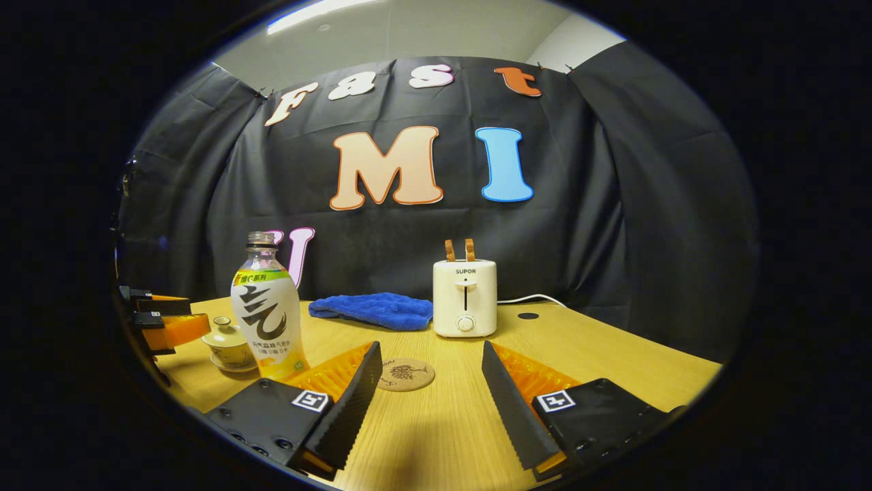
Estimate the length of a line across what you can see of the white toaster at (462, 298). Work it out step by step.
Real size ≈ 13.0 cm
Edges: (433, 298), (496, 298)
Size in the image = 496 − 433 = 63 px
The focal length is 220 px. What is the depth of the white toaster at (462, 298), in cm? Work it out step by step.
Distance from the camera = focal length × real size / size in the image = 220 × 13.0 / 63 = 45.4 cm
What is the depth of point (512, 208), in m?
0.681
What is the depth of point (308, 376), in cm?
8.9
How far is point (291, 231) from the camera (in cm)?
75.5
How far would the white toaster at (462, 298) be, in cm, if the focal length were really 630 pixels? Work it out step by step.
Distance from the camera = focal length × real size / size in the image = 630 × 13.0 / 63 = 130.0 cm
